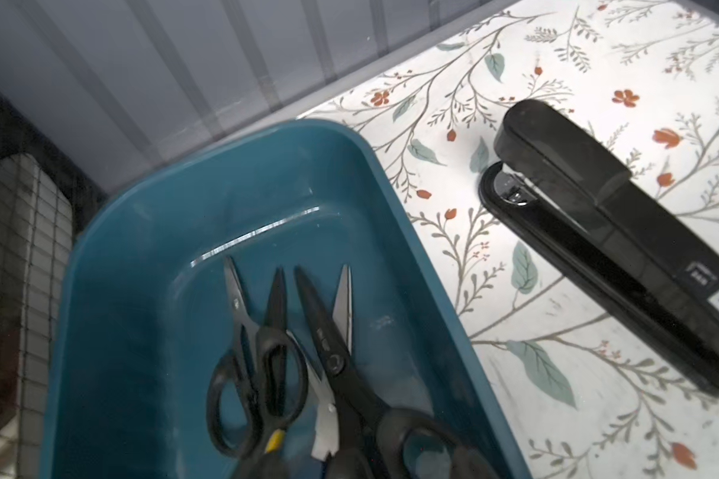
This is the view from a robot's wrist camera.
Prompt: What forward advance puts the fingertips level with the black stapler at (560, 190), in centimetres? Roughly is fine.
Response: 12 cm forward.

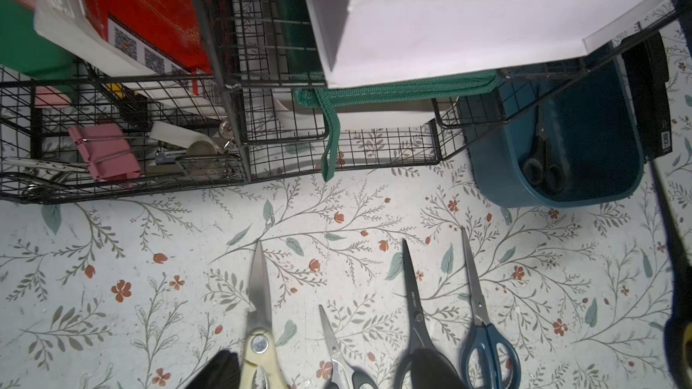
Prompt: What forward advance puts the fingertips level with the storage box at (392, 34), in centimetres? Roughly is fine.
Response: 7 cm forward.

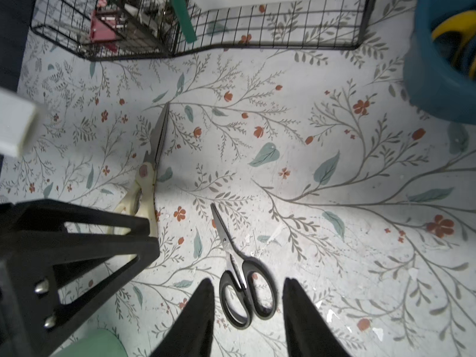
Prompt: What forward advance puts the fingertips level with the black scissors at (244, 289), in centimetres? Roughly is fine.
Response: 7 cm forward.

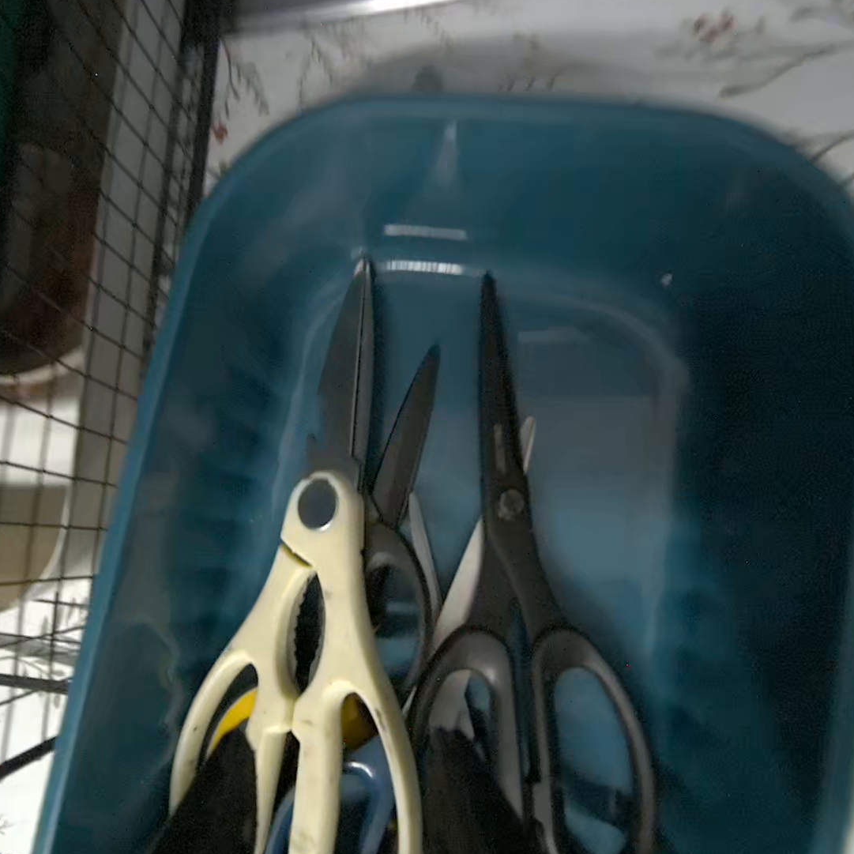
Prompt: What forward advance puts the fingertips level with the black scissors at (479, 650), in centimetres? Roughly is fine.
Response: 6 cm forward.

